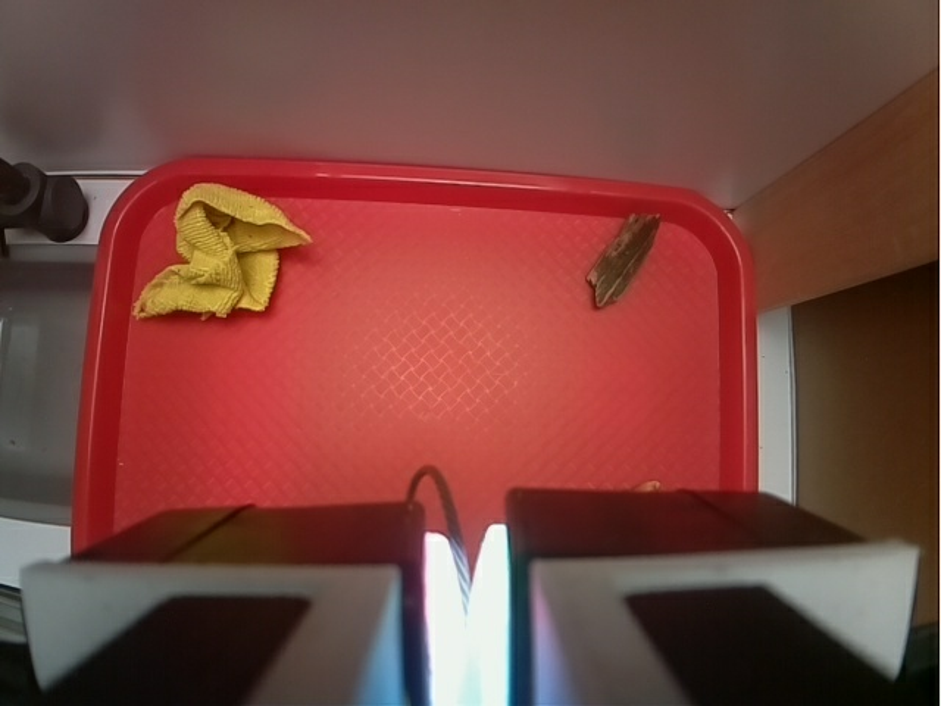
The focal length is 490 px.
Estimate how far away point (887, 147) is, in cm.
21.1
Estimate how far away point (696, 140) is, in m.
0.266
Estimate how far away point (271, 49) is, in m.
0.215
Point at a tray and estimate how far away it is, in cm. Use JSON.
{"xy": [443, 339], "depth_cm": 30.8}
